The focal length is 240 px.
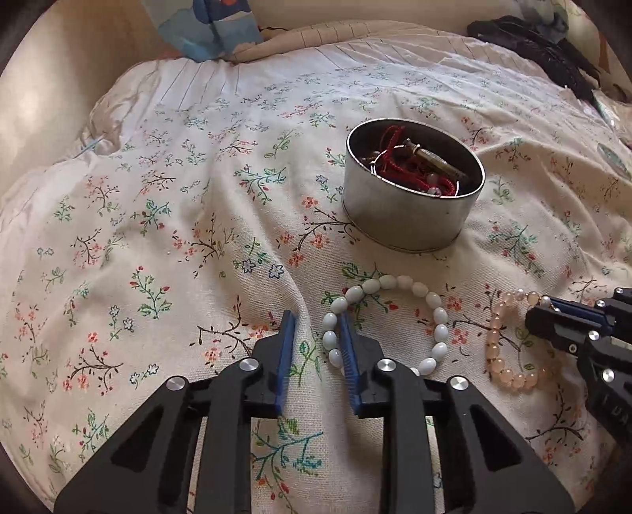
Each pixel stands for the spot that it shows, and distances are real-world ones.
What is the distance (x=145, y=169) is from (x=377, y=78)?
424 mm

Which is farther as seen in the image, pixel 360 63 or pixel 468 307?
pixel 360 63

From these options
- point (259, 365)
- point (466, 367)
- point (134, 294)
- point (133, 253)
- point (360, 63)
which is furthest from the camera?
point (360, 63)

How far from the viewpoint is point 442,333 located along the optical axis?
0.114m

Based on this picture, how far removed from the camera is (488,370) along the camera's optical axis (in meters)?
0.096

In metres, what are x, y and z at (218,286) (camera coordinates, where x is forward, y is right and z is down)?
(0.156, -0.065, 0.020)

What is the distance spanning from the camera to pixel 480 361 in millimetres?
100

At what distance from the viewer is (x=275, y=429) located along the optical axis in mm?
79

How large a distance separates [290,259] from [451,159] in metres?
0.146

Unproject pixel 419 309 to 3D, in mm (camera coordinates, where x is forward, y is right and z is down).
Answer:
(126, 59, 29)

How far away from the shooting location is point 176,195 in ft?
0.737

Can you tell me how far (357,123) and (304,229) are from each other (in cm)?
15.4

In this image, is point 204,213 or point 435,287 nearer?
point 435,287

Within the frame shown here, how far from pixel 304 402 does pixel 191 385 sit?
4.6 cm

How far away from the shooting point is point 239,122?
292 mm

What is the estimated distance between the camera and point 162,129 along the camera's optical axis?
374mm

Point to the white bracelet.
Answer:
(395, 316)

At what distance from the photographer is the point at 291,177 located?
0.195m
